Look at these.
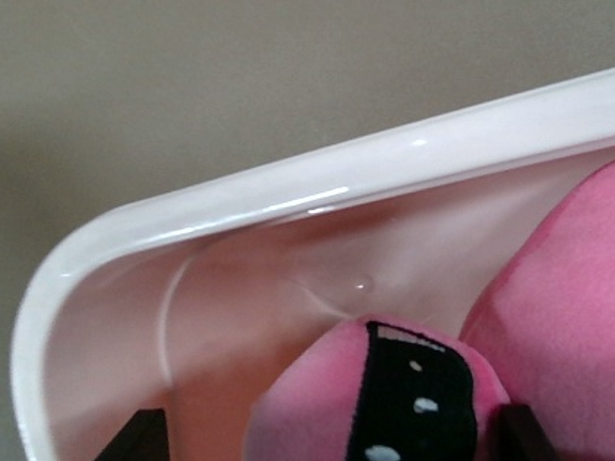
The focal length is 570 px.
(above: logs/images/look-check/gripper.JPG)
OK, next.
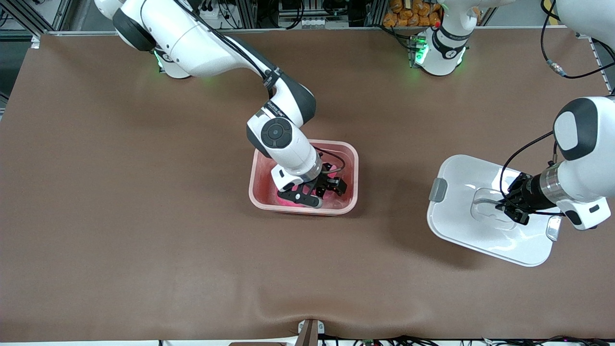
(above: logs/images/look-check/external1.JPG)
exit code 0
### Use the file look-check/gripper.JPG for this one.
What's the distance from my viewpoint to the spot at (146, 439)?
roughly 14 centimeters

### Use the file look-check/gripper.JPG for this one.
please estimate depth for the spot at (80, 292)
roughly 17 centimeters

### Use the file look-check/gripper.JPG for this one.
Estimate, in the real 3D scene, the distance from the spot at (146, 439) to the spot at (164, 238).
roughly 5 centimeters

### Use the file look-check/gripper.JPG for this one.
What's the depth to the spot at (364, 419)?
roughly 14 centimeters

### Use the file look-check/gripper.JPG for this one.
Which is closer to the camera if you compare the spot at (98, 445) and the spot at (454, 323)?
the spot at (98, 445)

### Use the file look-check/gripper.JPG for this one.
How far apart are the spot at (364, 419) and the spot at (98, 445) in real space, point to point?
roughly 9 centimeters

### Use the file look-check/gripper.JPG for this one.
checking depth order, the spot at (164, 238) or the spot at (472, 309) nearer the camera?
the spot at (164, 238)

